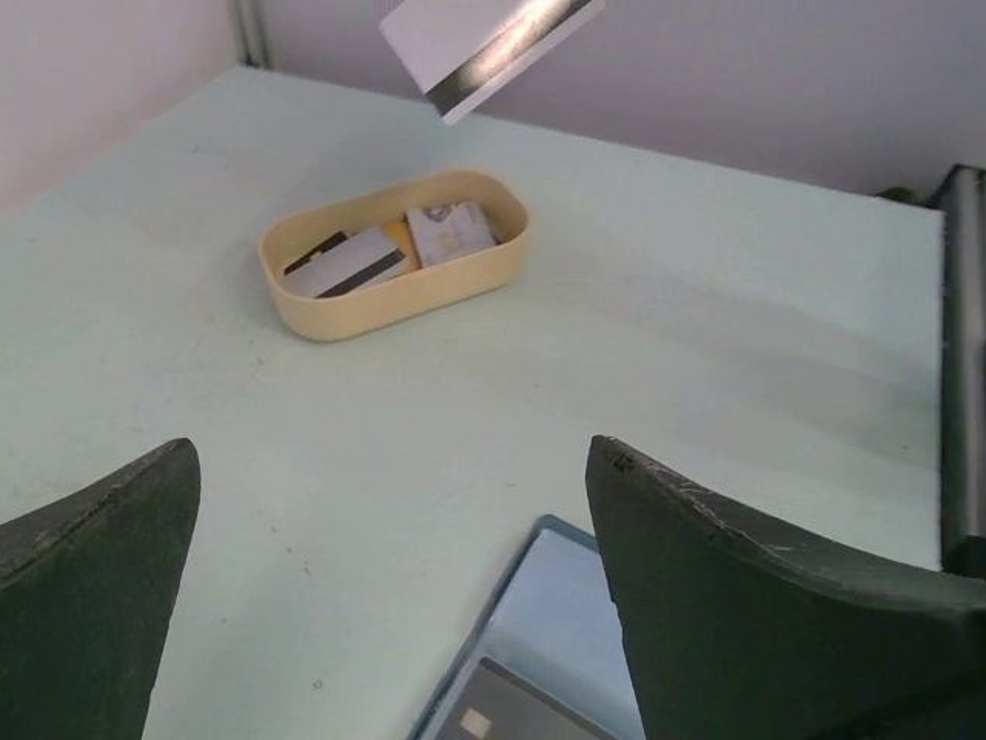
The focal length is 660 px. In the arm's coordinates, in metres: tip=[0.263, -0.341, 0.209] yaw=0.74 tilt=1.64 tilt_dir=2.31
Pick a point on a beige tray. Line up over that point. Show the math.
Beige tray: pixel (325, 319)
Going straight down, the gripper lands at: (421, 719)
Gap right in the picture ~ -0.054 m
Gap up in the picture ~ 0.230 m
Picture right, in the arm's axes = (cos(yaw), sin(yaw)) = (cos(0.74), sin(0.74)) = (0.738, 0.674)
Picture up, in the arm's axes = (-sin(yaw), cos(yaw)) = (-0.674, 0.738)
Move = gap right * picture right + gap up * picture up = -0.054 * (0.738, 0.674) + 0.230 * (-0.674, 0.738) = (-0.195, 0.133) m
Goal = tip + move = (0.263, -0.341) + (-0.195, 0.133) = (0.068, -0.208) m
Distance to move = sqrt((-0.195)**2 + 0.133**2) = 0.236 m
Lined up to begin with (within 0.02 m)? 0.236 >= 0.02, so no
